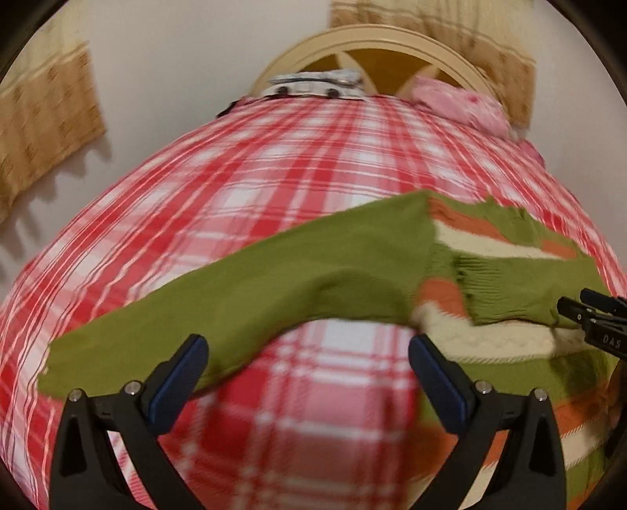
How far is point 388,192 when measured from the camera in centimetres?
29.9

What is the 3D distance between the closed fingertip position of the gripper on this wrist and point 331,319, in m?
0.05

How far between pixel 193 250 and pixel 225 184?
14.3 cm

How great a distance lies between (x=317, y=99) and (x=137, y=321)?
3.986 ft

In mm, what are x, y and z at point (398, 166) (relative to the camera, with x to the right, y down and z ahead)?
(157, -173, 362)

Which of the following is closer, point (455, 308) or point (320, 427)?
point (320, 427)

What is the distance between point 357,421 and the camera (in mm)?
124

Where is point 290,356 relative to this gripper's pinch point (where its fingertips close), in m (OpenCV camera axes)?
(-0.011, 0.026, 0.027)

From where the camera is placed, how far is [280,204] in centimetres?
28.4

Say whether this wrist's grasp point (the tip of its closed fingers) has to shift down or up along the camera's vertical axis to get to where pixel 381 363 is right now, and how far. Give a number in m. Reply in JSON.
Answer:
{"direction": "down", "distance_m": 0.032}

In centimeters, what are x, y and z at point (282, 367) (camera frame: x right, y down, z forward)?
(-1.7, 6.7, 15.2)

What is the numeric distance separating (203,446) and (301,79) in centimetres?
145.2

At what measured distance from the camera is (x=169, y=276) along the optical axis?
210 millimetres

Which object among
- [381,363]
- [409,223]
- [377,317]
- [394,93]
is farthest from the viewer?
[394,93]

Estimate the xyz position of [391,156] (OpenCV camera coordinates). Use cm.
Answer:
(15.9, -20.8, 39.6)

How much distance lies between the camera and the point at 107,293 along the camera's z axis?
18.9 centimetres

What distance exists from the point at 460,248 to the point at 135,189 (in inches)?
20.88

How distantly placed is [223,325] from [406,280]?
0.14 metres

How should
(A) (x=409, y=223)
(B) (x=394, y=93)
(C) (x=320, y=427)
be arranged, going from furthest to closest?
(B) (x=394, y=93) → (A) (x=409, y=223) → (C) (x=320, y=427)

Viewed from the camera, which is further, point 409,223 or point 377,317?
point 409,223

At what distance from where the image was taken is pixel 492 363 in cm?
13.3

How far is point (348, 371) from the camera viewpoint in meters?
0.15

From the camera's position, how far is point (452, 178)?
351 mm

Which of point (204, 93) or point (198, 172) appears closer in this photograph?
point (198, 172)

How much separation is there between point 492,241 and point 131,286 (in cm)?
41.4

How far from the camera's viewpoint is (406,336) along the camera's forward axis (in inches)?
6.48

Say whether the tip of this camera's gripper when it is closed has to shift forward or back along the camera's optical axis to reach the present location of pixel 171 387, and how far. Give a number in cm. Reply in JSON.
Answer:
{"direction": "back", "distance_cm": 5.9}
